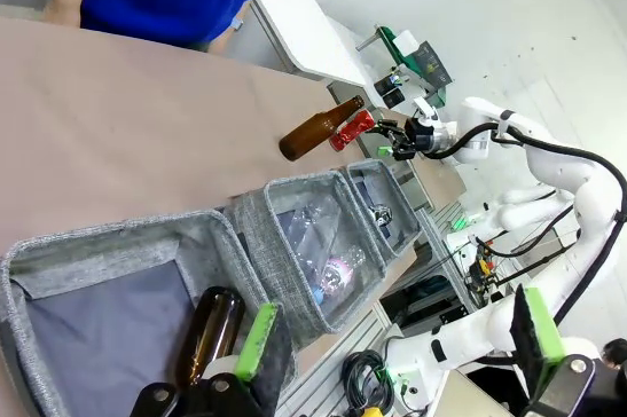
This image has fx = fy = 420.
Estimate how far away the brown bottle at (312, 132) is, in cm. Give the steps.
Real size ≈ 19.1 cm
Endpoints: (283, 153), (361, 99)
Size in the image = √((361 - 283)² + (153 - 99)²) = 95 px
Depth = focal length × real size / size in the image = 420 × 19.1 / 95 = 84.4 cm
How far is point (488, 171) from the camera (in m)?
3.297
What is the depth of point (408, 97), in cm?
247.3
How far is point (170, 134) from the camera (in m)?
0.586
